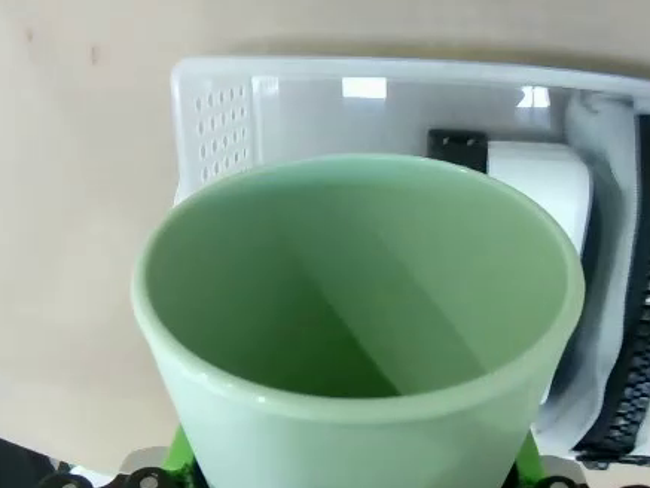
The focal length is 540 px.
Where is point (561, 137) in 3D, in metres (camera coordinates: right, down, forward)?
(0.127, -0.057, 0.270)

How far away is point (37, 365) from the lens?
493mm

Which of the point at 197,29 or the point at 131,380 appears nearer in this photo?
the point at 197,29

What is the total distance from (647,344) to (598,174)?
0.090 m

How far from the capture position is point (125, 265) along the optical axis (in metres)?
0.399

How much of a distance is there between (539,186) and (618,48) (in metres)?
0.097

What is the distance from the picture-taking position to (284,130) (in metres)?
0.318

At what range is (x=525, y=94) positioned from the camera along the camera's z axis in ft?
0.874

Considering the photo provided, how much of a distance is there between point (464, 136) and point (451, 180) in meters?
0.173

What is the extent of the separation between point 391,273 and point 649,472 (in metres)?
0.358

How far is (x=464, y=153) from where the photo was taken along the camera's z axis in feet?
0.854

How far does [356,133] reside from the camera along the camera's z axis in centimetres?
30.6

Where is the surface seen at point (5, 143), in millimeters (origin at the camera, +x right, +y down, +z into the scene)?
(-262, -83, 388)

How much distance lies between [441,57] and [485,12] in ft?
0.113

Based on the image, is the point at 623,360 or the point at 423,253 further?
the point at 623,360

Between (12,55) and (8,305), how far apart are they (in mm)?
248

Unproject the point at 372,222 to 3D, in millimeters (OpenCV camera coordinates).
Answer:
(11, -5, 119)

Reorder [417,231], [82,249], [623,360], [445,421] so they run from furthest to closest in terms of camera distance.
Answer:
[82,249] > [623,360] > [417,231] > [445,421]

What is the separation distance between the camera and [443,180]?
109 millimetres

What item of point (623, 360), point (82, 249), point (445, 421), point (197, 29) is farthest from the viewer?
point (82, 249)

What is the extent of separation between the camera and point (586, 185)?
0.222m

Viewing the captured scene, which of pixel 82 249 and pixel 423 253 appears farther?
pixel 82 249

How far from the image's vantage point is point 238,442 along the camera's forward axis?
7.4cm
